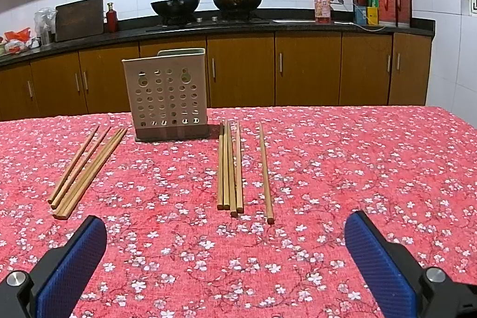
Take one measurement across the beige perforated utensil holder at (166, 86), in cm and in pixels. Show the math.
Physical size ≈ 12.8 cm
Opposite edges: (129, 97), (206, 92)
Apparent size = √((206 − 129)² + (97 − 92)²) = 77 px
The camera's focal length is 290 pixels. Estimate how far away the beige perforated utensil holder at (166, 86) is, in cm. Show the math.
Distance = focal length × physical size ÷ apparent size = 290 × 12.8 ÷ 77 = 48.2 cm
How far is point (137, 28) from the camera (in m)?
1.903
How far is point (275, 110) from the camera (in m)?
0.601
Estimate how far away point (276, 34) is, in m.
1.505
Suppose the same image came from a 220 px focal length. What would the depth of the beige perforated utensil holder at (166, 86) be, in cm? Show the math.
Distance = focal length × physical size ÷ apparent size = 220 × 12.8 ÷ 77 = 36.6 cm
